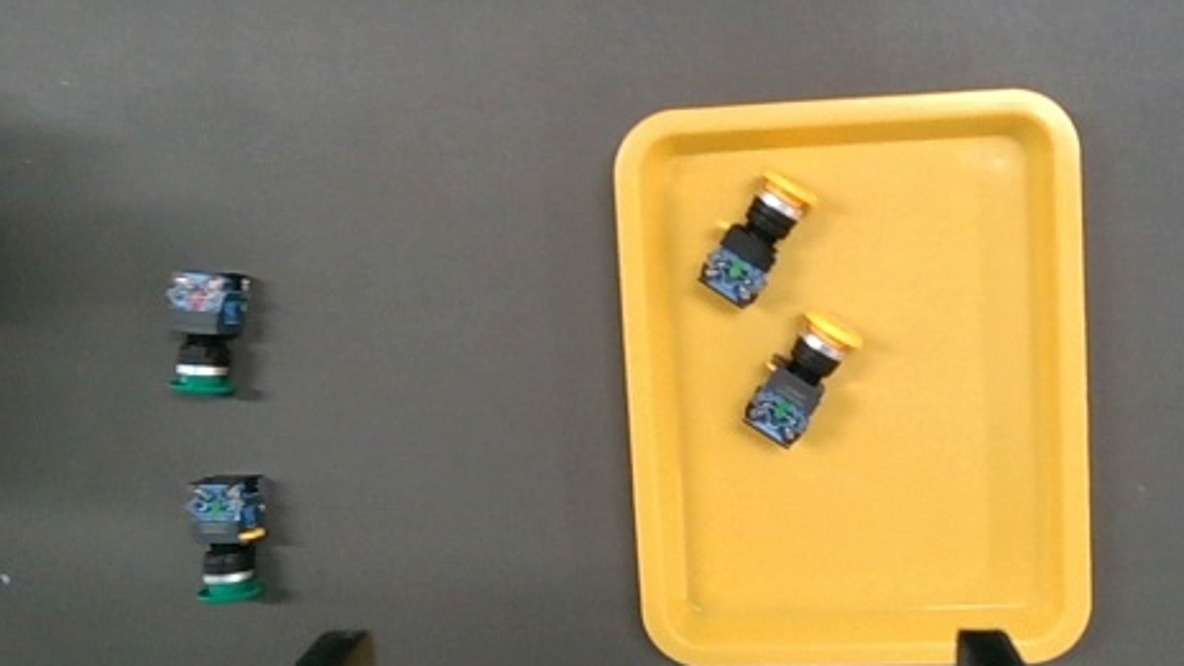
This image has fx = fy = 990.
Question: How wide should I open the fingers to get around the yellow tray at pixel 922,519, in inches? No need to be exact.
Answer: 11 in

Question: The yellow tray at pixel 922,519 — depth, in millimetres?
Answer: 606 mm

